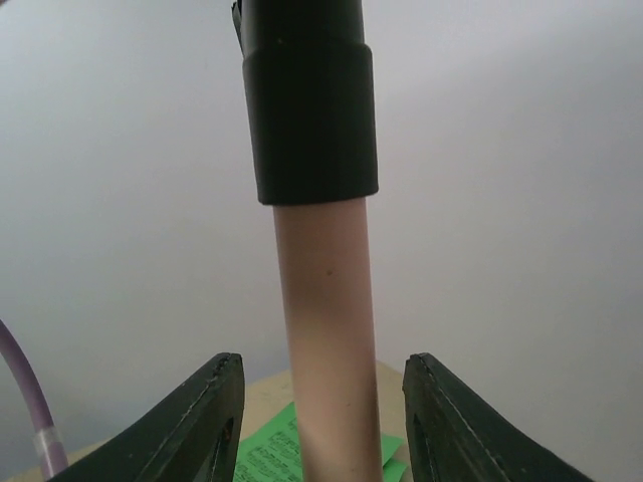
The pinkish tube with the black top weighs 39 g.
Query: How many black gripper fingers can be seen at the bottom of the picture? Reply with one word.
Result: Two
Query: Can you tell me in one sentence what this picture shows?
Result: An upright pinkish tube with a black top stands between two black gripper fingers, with green paper-like sheets on a tan surface and a plain grey wall behind it.
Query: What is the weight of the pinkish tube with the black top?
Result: The pinkish tube with the black top weighs 39 g.
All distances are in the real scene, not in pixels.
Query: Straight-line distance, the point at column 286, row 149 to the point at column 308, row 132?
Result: 0.5 centimeters
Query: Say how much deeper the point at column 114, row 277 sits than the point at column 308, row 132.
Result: 58.0 centimeters
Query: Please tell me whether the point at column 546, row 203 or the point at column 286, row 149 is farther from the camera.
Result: The point at column 546, row 203
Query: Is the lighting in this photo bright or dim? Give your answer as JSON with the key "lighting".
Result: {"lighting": "dim"}
